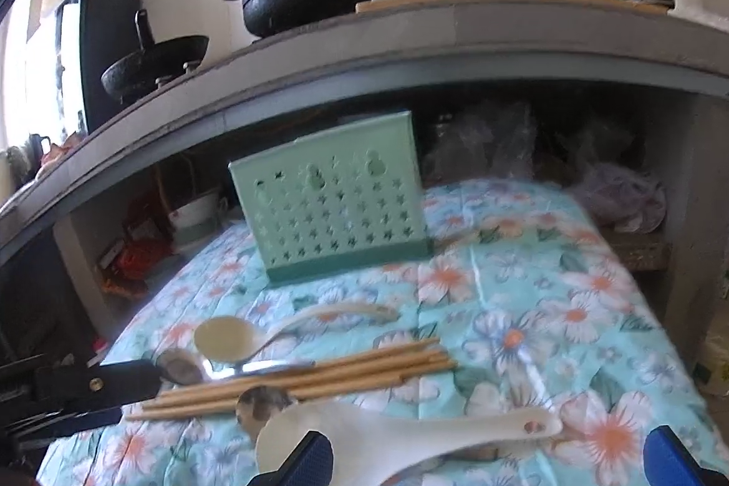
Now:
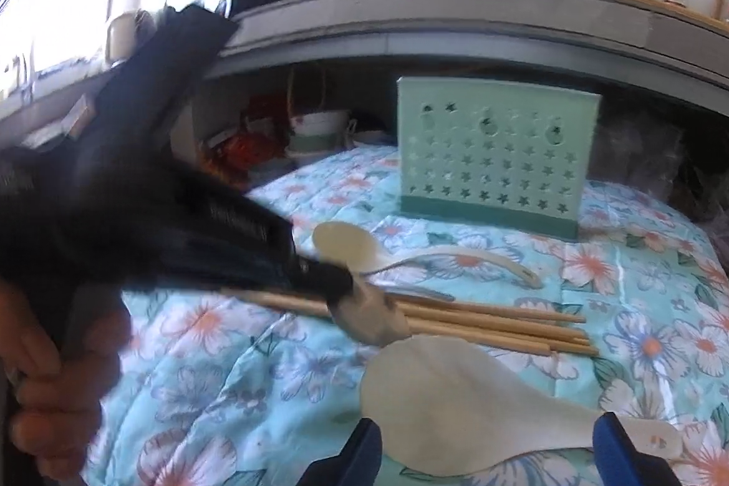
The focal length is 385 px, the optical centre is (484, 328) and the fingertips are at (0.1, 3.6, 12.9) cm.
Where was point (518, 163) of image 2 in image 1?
[352, 205]
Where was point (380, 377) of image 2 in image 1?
[267, 453]
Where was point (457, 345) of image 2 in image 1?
[322, 405]
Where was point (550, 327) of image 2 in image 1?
[407, 357]
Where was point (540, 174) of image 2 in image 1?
[376, 208]
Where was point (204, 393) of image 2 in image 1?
out of view
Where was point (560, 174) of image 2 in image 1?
[394, 201]
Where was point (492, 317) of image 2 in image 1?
[353, 366]
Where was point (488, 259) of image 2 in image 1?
[344, 310]
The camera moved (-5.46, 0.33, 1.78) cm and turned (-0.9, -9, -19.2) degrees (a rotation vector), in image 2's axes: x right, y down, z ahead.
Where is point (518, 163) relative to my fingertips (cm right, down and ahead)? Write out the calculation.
In image 1: (352, 205)
Lens distortion: too large to triangulate
Estimated depth ≈ 32.0 cm
Right of the camera ≈ 3.0 cm
Down from the camera ≈ -14.7 cm
From the fingertips = (right, down, depth) - fingertips = (3.0, -14.7, 32.0) - (0.1, 3.6, 12.9) = (2.9, -18.3, 19.1) cm
Between the fingers? no
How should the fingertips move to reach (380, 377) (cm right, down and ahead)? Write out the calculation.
In image 1: (267, 453)
Lens distortion: too large to triangulate
Estimated depth ≈ 17.9 cm
Right of the camera ≈ -5.0 cm
Down from the camera ≈ 2.4 cm
From the fingertips = (right, down, depth) - fingertips = (-5.0, 2.4, 17.9) - (0.1, 3.6, 12.9) = (-5.1, -1.2, 5.0) cm
Between the fingers? no
